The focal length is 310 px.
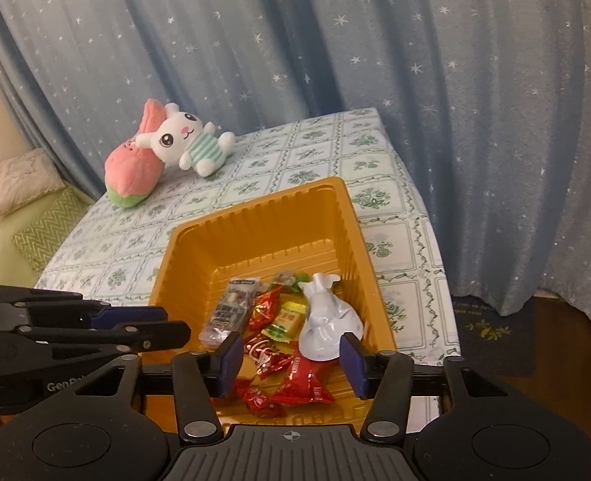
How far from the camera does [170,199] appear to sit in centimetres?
59.9

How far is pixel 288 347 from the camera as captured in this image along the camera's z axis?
27.1 cm

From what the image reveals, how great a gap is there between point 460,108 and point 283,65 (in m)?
0.416

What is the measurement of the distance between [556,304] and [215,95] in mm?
1383

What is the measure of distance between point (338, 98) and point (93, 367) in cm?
77.3

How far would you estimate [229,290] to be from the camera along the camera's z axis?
322 mm

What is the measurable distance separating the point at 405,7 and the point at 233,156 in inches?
20.65

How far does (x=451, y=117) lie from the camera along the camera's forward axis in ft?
2.105

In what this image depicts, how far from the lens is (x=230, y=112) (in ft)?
2.746

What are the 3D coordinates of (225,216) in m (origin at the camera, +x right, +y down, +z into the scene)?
(-0.082, -0.029, 0.362)

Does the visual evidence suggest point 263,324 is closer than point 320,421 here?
No

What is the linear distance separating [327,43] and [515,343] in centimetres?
107.8

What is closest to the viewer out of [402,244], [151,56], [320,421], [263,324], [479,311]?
[320,421]

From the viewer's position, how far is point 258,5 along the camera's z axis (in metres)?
0.534

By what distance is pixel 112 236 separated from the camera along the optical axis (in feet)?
1.887

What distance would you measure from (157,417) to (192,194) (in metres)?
0.457

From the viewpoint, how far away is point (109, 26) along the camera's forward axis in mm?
709

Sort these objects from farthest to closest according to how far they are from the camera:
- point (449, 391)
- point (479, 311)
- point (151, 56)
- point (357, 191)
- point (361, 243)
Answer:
point (479, 311) > point (151, 56) > point (357, 191) > point (361, 243) > point (449, 391)

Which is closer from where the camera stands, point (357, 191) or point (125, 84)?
point (357, 191)

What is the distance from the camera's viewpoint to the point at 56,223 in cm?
114.2

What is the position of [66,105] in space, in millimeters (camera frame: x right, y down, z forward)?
(-1047, -650, 1062)

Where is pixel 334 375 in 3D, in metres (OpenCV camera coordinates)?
(0.032, 0.108, 0.234)

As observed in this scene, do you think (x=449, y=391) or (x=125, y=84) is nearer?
(x=449, y=391)
